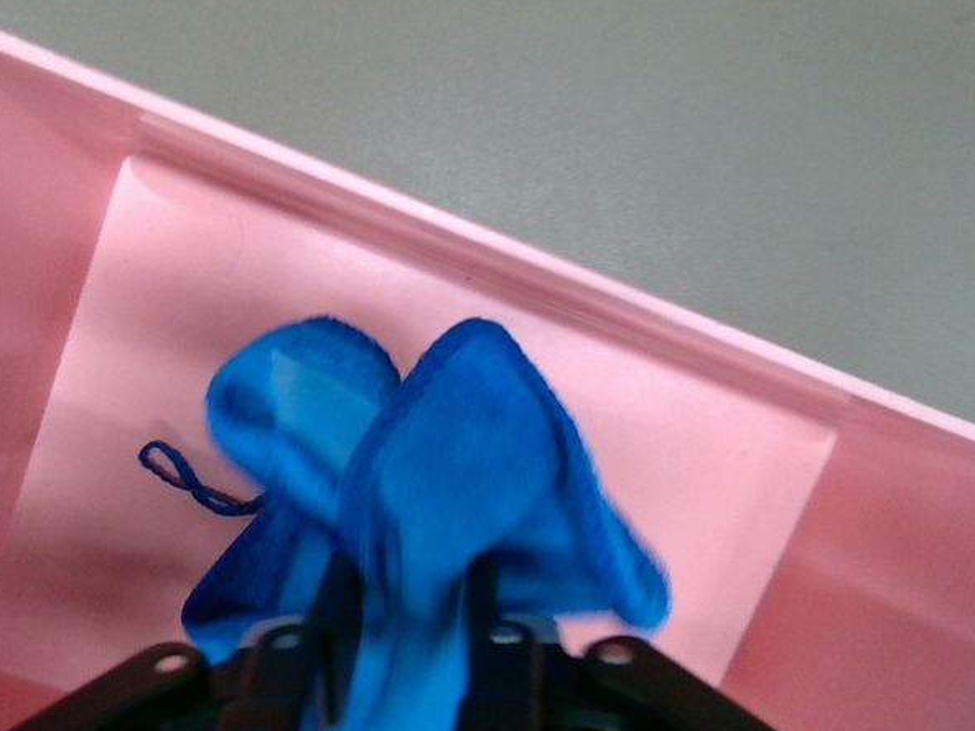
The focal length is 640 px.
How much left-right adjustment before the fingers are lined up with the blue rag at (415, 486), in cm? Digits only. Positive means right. 0.2
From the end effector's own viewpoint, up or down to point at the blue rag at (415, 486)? up
